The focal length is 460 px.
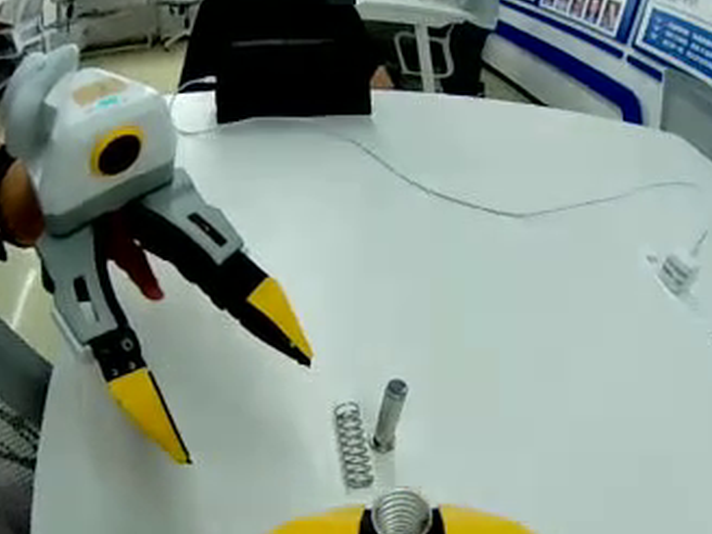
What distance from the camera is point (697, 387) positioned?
1.013ft

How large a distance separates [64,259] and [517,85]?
410.3cm

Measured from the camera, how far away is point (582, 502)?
0.763ft

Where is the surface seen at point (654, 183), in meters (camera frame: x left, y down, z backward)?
(-0.488, -0.147, -0.634)

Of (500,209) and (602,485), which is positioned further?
(500,209)

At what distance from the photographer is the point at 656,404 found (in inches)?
11.56

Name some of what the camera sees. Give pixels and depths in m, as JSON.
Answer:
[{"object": "coiled steel spring", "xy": [400, 530], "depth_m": 0.113}]

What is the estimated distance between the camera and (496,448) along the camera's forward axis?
26.3 cm

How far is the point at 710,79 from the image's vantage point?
1.71 meters

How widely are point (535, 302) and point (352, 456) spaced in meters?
0.22

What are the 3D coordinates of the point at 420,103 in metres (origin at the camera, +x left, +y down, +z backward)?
(-0.102, -0.275, -0.726)

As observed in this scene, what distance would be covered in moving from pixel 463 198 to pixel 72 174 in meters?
0.41

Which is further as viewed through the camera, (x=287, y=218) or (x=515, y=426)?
(x=287, y=218)

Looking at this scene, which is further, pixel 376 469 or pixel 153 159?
pixel 376 469

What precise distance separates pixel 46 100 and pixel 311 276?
0.814 feet

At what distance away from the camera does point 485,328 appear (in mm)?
344

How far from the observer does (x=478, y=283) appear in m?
0.39

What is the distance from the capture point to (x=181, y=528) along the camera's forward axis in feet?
0.67
